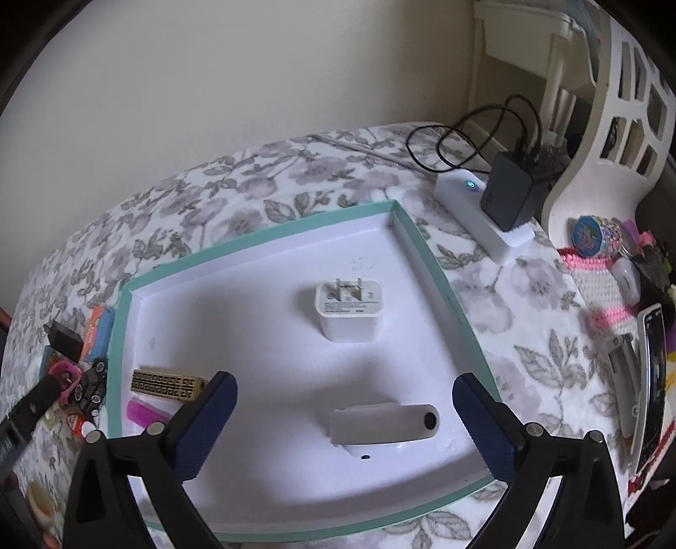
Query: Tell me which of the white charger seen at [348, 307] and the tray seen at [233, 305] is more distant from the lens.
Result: the tray
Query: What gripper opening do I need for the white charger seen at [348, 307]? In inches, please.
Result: Something like 1.5 in.
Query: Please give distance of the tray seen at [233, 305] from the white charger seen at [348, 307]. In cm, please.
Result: Around 11.2 cm.
